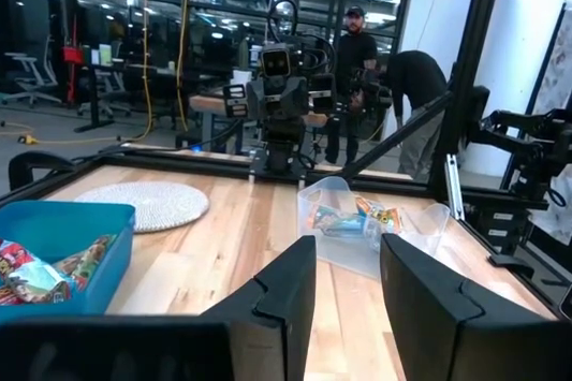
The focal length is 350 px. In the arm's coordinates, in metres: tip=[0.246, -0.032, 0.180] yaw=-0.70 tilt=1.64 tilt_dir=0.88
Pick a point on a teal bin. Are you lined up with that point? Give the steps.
Teal bin: at (55, 226)
Going straight down, the gripper lands: below the picture
Offset right in the picture ≈ -0.295 m
Offset up in the picture ≈ 0.264 m
Picture right, in the arm's axes = (cos(yaw), sin(yaw)) = (cos(-0.70), sin(-0.70)) = (0.765, -0.644)
Picture up, in the arm's axes = (-sin(yaw), cos(yaw)) = (0.644, 0.765)
Move = offset right * picture right + offset up * picture up = -0.295 * (0.765, -0.644) + 0.264 * (0.644, 0.765) = (-0.056, 0.392) m
Target = tip + move = (0.246, -0.032) + (-0.056, 0.392) = (0.190, 0.360) m
Length of the move = sqrt((-0.056)^2 + 0.392^2) = 0.396 m
Lined up (within 0.02 m)? 0.396 >= 0.02, so no
